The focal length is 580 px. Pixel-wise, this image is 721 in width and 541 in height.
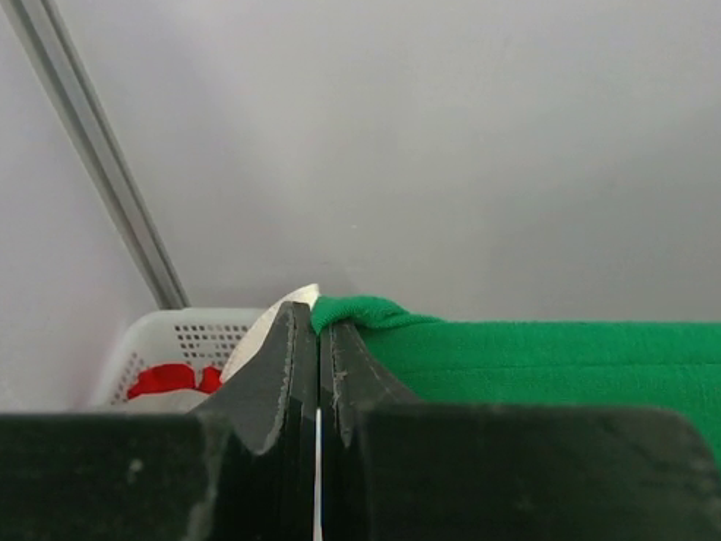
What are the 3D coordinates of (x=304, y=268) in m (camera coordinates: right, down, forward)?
(-0.068, -0.003, 0.698)

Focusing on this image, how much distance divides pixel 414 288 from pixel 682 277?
297 millimetres

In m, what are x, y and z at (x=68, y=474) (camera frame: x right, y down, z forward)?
(-0.016, 0.011, 0.032)

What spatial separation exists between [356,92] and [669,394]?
16.28 inches

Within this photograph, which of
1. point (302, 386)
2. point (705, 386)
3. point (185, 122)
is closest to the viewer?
point (302, 386)

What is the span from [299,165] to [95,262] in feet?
0.779

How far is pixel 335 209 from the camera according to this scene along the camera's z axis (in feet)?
2.039

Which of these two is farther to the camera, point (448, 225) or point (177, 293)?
point (177, 293)

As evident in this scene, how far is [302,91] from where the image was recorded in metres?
0.515

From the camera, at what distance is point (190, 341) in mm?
685

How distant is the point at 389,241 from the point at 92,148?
32.8 centimetres

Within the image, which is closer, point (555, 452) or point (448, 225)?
point (555, 452)

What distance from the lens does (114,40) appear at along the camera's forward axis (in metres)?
0.490

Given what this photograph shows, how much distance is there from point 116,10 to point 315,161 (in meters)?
0.223

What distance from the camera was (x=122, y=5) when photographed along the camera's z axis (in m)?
0.466

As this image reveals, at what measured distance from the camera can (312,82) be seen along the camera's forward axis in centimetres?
50.7

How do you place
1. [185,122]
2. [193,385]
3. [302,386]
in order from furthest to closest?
[193,385], [185,122], [302,386]

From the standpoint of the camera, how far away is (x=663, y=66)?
473 millimetres

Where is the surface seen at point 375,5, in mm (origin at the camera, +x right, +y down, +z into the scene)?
(12, -212, 451)

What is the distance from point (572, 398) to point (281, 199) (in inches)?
19.50

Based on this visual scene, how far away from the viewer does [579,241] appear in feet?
2.061

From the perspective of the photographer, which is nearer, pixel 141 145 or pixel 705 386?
pixel 705 386

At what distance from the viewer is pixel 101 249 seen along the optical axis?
0.599m
